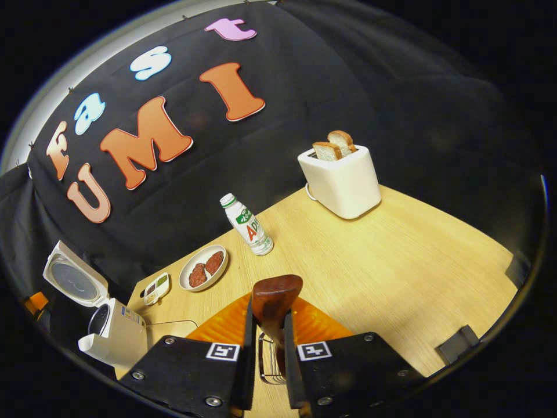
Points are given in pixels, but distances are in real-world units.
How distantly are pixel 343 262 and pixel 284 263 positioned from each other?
5.43 inches

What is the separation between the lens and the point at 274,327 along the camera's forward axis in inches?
3.95

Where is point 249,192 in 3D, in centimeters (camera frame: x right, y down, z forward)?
(-11.4, -7.4, 72.0)

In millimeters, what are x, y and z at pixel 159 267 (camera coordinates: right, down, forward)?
(-644, 363, 818)

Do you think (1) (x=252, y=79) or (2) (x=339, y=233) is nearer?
(2) (x=339, y=233)

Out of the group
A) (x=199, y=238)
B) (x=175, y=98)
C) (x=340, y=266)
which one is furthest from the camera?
(x=199, y=238)

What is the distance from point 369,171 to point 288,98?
0.47 metres

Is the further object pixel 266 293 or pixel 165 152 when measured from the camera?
pixel 165 152

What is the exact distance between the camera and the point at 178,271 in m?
0.62

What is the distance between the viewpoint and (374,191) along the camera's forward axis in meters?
0.37

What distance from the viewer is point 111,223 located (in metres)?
0.64

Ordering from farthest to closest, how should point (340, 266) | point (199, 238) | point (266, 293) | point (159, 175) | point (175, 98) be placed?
point (199, 238) → point (159, 175) → point (175, 98) → point (340, 266) → point (266, 293)

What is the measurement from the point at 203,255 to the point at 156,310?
0.30 meters

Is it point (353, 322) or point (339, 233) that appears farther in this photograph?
point (339, 233)

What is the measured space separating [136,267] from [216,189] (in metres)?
0.75

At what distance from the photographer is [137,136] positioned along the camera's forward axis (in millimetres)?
517

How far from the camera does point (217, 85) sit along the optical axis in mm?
513

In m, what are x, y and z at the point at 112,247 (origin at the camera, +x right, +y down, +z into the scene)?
(-0.911, 0.234, 0.700)

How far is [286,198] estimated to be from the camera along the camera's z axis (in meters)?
0.70

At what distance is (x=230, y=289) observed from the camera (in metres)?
0.41

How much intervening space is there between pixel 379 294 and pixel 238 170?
0.62m

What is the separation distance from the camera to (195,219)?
2.383 feet

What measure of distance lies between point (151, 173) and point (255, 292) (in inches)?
28.75
